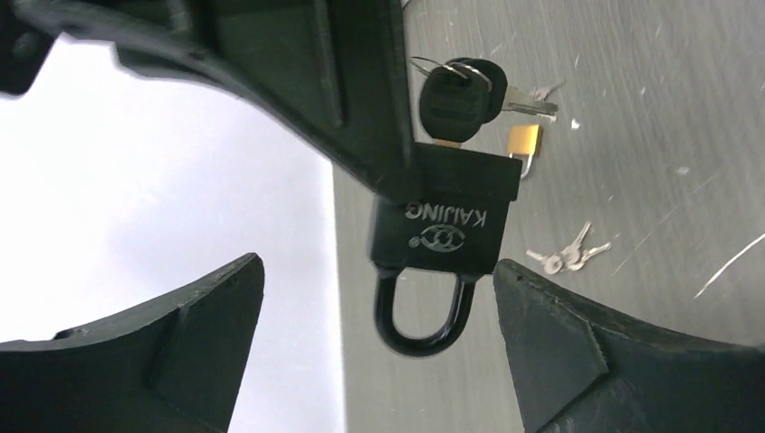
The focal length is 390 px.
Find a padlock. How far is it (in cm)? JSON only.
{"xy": [437, 234], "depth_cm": 14.4}
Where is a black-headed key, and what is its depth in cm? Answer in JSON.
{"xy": [455, 95], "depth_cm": 13.1}
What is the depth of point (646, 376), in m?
0.063
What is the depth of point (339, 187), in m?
0.788
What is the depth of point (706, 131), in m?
0.295
